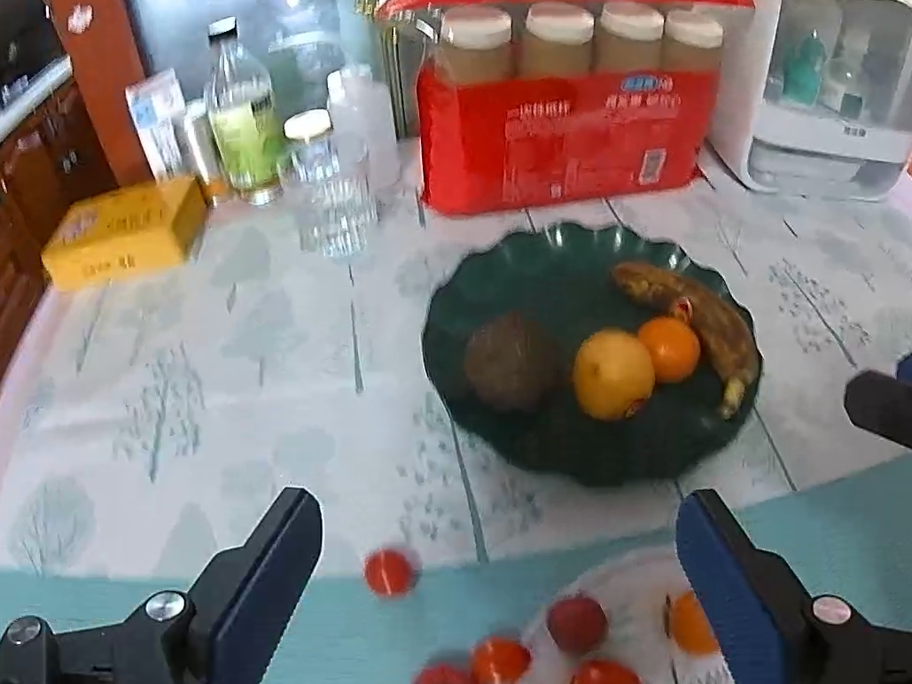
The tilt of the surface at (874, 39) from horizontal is 85°.
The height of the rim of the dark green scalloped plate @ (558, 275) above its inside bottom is 1.8 cm.
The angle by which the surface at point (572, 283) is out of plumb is 85°.
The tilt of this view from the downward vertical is 41°.
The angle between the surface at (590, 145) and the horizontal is 83°.
